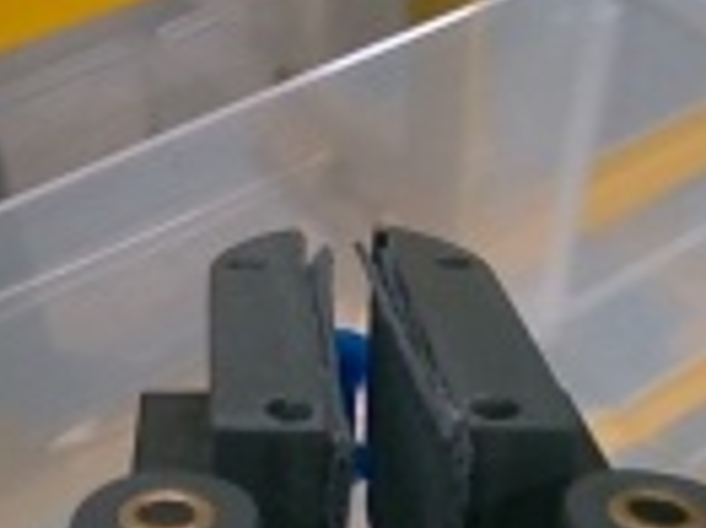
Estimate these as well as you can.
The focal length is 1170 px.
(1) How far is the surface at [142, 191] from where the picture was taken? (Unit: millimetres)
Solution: Estimated at 134 mm.
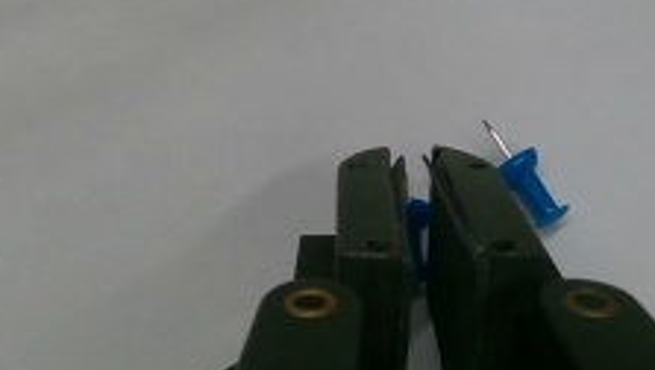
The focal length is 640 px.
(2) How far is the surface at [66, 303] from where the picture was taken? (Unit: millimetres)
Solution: Estimated at 108 mm.
